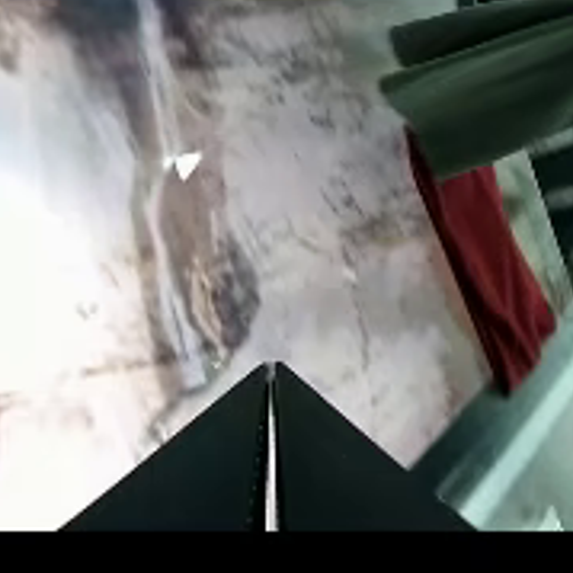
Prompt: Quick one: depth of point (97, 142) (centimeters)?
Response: ~56.1 centimeters.

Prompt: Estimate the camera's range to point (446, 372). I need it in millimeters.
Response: ~889 millimeters.

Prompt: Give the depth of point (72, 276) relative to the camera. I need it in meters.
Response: ~0.523 meters.

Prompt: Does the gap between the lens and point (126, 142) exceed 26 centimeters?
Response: Yes.

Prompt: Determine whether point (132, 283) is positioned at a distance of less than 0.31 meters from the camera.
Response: No.

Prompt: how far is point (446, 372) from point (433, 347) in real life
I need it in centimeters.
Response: ~3.6 centimeters.

